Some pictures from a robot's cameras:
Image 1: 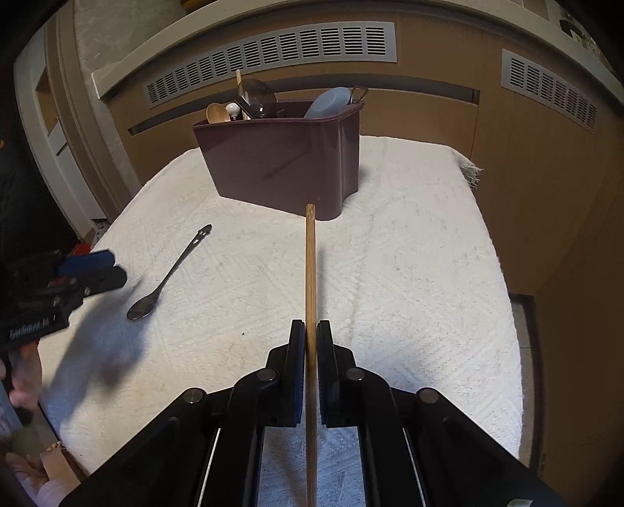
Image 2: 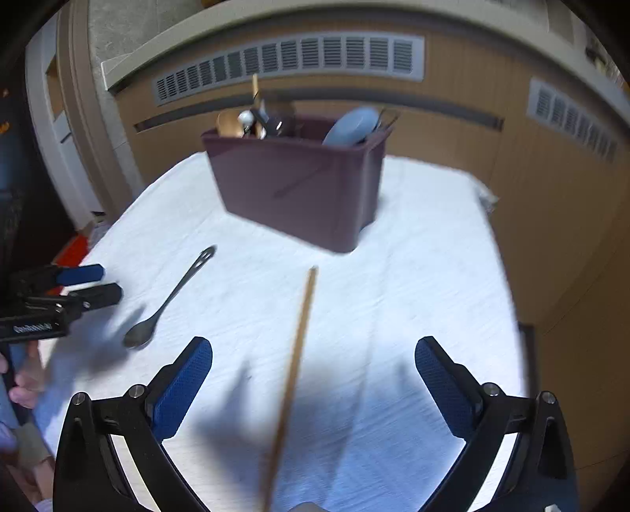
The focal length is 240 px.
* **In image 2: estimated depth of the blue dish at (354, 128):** 186mm
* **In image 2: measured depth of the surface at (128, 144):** 517mm
